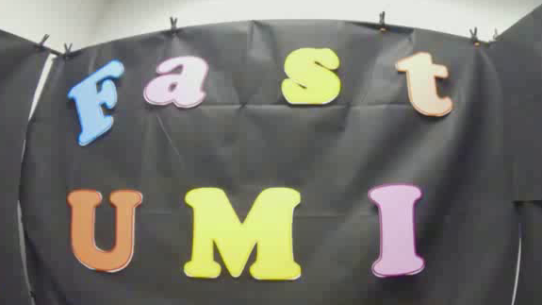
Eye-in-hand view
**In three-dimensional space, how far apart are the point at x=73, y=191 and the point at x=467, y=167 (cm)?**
132.0 centimeters

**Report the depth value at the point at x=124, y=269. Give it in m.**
0.809 meters

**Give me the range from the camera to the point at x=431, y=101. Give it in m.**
0.872 meters

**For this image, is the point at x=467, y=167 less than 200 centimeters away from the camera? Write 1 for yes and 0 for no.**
1

